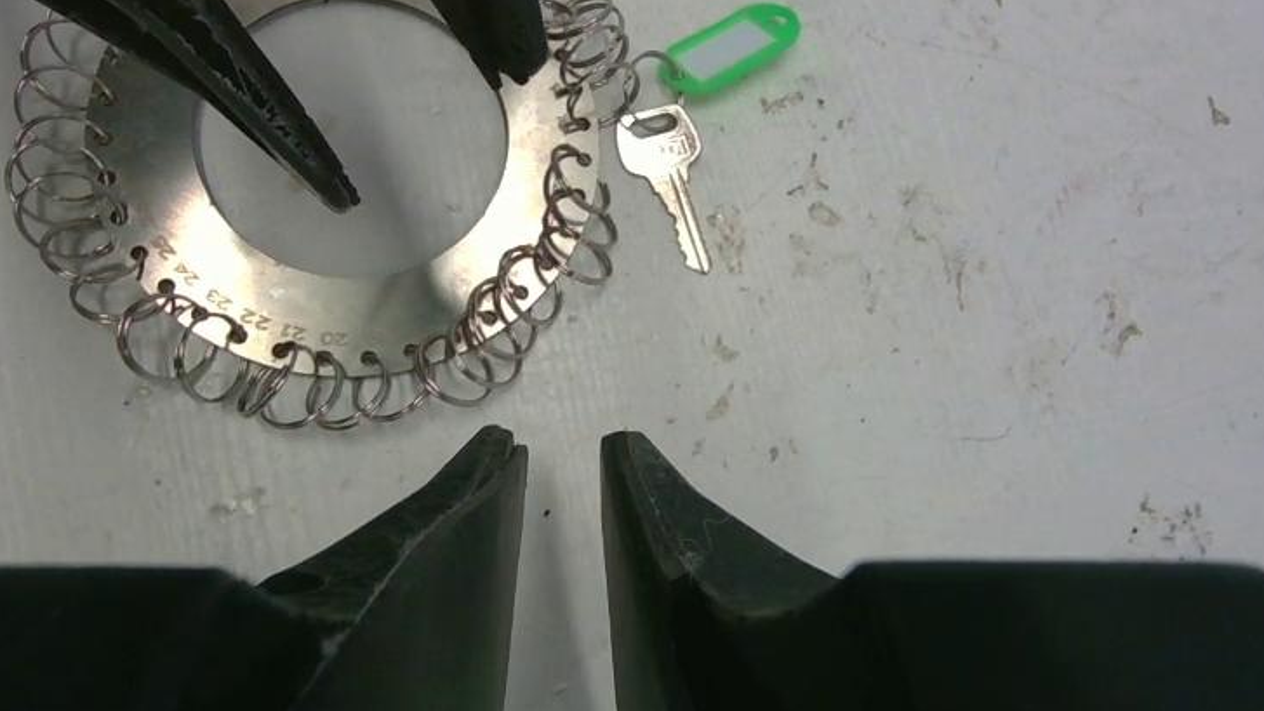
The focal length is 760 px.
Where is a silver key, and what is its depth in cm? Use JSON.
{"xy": [659, 155], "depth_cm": 22.8}
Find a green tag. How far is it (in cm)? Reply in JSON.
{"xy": [720, 53], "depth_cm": 23.5}
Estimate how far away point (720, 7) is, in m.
0.242
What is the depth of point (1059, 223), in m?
0.247
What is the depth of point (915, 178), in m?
0.241
